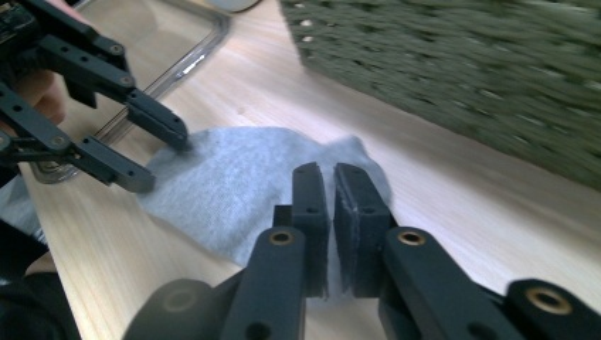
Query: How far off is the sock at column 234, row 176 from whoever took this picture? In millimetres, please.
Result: Its depth is about 167mm.
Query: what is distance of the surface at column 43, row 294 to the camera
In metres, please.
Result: Its depth is about 0.264m.
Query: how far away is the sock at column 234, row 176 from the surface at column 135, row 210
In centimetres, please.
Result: Approximately 7.6cm.
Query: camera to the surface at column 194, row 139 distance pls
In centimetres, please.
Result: The surface at column 194, row 139 sits about 19.4cm away.
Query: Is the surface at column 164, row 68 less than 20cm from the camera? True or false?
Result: false
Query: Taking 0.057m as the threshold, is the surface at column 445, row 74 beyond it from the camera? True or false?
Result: true
